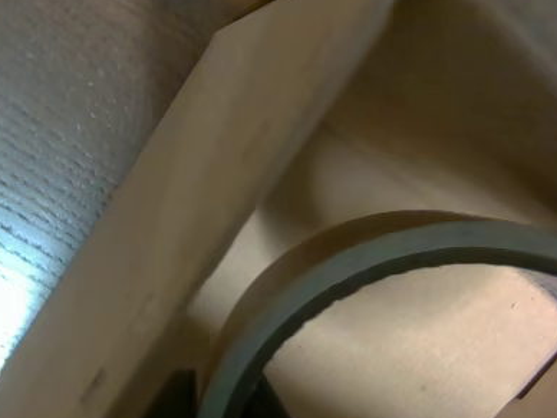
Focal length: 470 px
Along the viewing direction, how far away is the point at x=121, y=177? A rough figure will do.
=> About 14 centimeters from the camera.
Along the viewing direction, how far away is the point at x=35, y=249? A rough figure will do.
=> About 13 centimeters from the camera.
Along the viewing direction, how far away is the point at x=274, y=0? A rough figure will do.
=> About 13 centimeters from the camera.
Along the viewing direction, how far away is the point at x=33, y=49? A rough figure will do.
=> About 12 centimeters from the camera.
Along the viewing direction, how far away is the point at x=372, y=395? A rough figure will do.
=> About 18 centimeters from the camera.
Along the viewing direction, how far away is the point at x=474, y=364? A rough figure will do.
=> About 19 centimeters from the camera.
